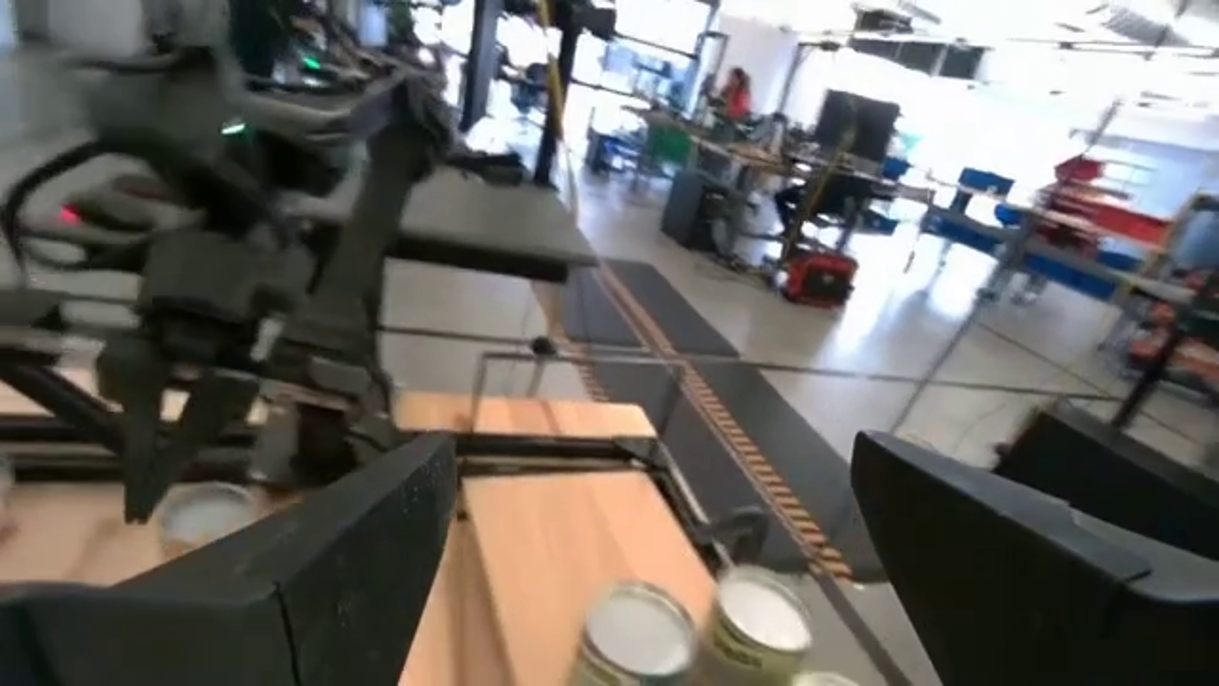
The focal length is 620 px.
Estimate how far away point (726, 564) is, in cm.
61.8
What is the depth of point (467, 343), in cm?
274.0
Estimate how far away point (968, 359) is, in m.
4.202
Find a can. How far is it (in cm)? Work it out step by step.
Pixel: (640, 637)
Edges: (583, 633), (696, 633)
Size in pixels = 696 - 583 = 113 px
Actual size ~ 7.0 cm
Depth = focal length * actual size / size in pixels = 620 * 7.0 / 113 = 38.4 cm
